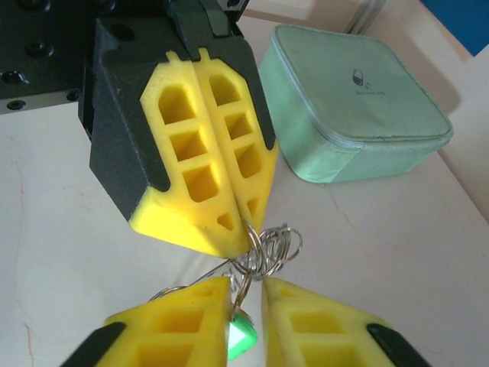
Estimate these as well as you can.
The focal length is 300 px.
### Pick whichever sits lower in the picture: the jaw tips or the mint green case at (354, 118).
the jaw tips

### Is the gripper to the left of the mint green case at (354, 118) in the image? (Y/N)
Y

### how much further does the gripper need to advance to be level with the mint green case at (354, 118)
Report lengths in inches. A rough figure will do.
12

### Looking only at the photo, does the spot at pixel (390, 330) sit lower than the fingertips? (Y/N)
Y

